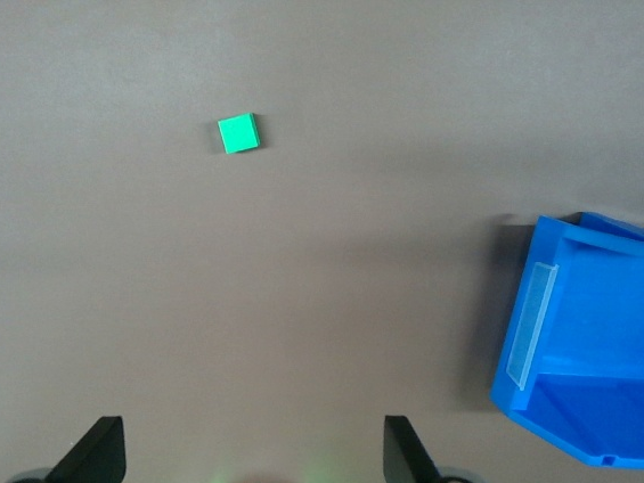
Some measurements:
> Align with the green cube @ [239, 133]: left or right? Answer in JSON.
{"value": "left"}
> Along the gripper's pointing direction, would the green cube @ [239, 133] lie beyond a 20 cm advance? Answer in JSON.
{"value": true}
